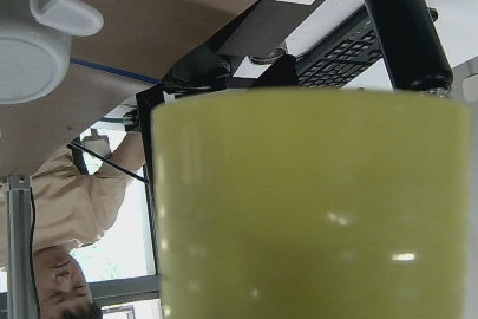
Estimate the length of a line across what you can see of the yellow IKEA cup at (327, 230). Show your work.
Physical size ≈ 7.1 cm
Edge pixels: (158, 230), (465, 230)
Size in pixels = 465 - 158 = 307 px
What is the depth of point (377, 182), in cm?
10.9
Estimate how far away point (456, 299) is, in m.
0.123
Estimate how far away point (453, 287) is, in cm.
12.2
